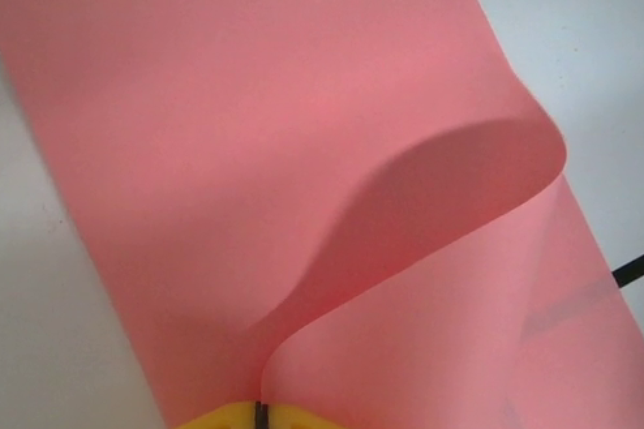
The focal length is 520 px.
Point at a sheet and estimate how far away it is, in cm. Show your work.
Location: (231, 123)
Endpoints: (122, 320), (559, 133)
Span in the image = sqrt((559 - 122)**2 + (320 - 133)**2) = 475 px
Real span ~ 10.2 cm
Depth = focal length * real span / span in the image = 520 * 10.2 / 475 = 11.2 cm
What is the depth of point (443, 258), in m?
0.105
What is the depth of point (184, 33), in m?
0.107
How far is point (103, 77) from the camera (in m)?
0.105
